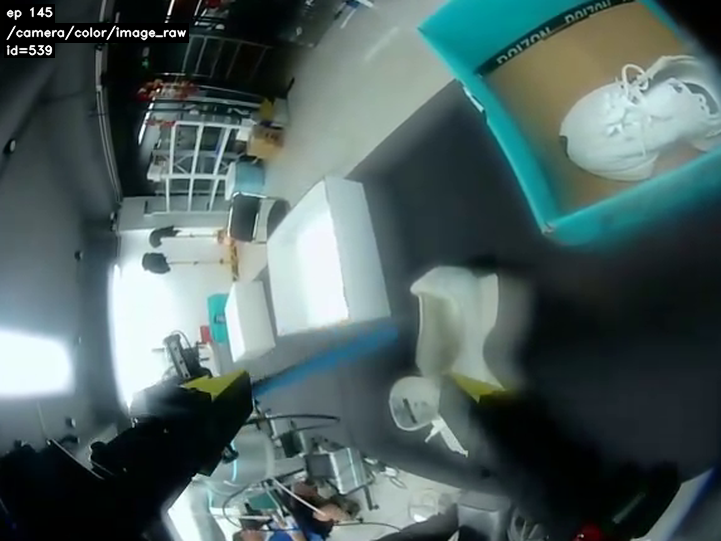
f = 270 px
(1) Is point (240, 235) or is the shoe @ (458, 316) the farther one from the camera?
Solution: I'd go with point (240, 235).
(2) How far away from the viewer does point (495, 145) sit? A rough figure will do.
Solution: 319 millimetres, roughly.
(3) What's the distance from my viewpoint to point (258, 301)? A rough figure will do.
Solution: About 1103 millimetres from the camera.
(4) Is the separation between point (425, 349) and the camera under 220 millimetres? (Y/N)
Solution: N
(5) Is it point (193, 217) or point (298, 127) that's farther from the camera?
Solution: My answer is point (193, 217).
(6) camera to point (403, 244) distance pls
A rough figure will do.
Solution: 478 millimetres from the camera.
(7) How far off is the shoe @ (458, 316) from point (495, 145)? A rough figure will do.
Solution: Somewhere around 250 millimetres.
